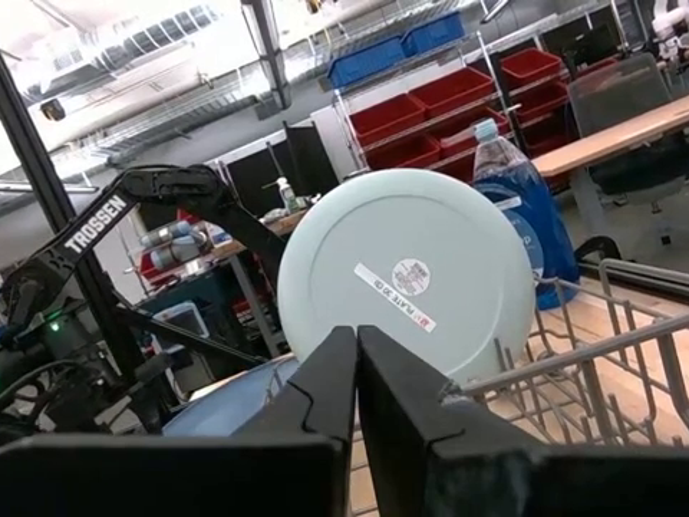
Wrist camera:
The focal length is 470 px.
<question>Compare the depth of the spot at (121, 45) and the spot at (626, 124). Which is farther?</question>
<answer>the spot at (121, 45)</answer>
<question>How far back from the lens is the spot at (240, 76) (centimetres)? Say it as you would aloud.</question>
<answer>four hundred forty-nine centimetres</answer>
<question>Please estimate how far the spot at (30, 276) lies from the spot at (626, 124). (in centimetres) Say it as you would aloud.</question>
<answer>two hundred seventy-two centimetres</answer>
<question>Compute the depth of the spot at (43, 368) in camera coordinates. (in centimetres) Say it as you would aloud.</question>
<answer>fifty centimetres</answer>
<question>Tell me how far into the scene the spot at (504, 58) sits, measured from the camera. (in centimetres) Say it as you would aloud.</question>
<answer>three hundred seventy-five centimetres</answer>
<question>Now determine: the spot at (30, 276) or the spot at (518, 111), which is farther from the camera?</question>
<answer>the spot at (518, 111)</answer>
